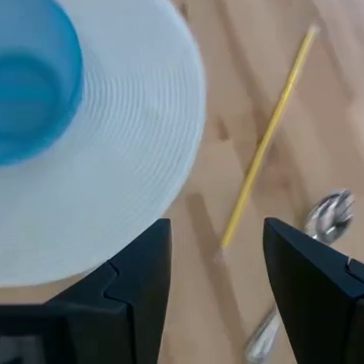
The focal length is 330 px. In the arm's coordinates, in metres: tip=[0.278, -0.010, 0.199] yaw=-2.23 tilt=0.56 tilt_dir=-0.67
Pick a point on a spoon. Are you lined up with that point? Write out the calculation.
Spoon: at (329, 216)
Going straight down, the gripper lands at: (203, 243)
Offset right in the image ≈ 0.127 m
Offset up in the image ≈ 0.026 m
Image right, in the arm's axes = (cos(yaw), sin(yaw)) = (cos(-2.23), sin(-2.23)) = (-0.612, -0.790)
Image up, in the arm's axes = (-sin(yaw), cos(yaw)) = (0.790, -0.612)
Move = offset right × image right + offset up × image up = 0.127 × (-0.612, -0.790) + 0.026 × (0.790, -0.612) = (-0.057, -0.116) m
Target = tip + move = (0.278, -0.010) + (-0.057, -0.116) = (0.221, -0.126) m
Distance to move = √((-0.057)² + (-0.116)²) = 0.129 m
Lined up (within 0.02 m)? 0.129 ≥ 0.02, so no
